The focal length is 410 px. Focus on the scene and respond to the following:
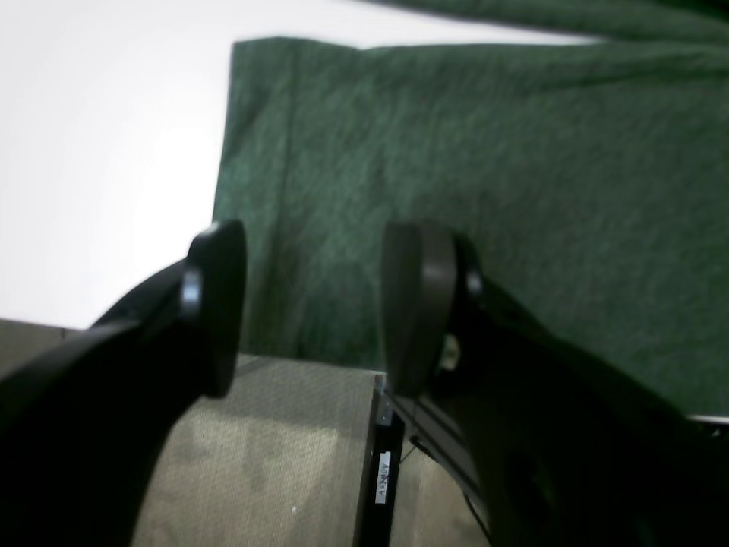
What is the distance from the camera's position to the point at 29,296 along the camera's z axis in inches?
5.27

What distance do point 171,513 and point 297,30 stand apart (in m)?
0.910

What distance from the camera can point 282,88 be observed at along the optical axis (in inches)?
5.63

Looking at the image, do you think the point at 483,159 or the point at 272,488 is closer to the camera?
the point at 483,159

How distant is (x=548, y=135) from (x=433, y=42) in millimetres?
52

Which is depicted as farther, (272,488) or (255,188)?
(272,488)

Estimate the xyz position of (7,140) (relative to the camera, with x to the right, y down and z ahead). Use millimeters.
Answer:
(-125, -47, 134)

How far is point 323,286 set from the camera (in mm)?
140

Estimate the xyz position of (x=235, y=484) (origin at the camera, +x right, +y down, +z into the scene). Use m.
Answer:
(-0.258, 0.418, 0.793)

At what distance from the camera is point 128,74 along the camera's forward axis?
0.140 m

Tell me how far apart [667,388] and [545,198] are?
8.0cm

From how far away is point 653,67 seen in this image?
155mm

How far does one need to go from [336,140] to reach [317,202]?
0.075 feet

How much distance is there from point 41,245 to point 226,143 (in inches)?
2.92

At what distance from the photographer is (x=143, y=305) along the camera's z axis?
0.075 metres

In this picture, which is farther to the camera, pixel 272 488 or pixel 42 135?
pixel 272 488

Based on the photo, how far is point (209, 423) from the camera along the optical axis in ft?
2.609

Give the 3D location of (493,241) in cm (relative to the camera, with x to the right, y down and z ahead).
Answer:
(4.5, -1.1, 14.9)

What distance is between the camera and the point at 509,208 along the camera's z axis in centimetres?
14.9

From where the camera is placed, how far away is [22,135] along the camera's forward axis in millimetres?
135

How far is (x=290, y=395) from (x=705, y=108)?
78.0 cm
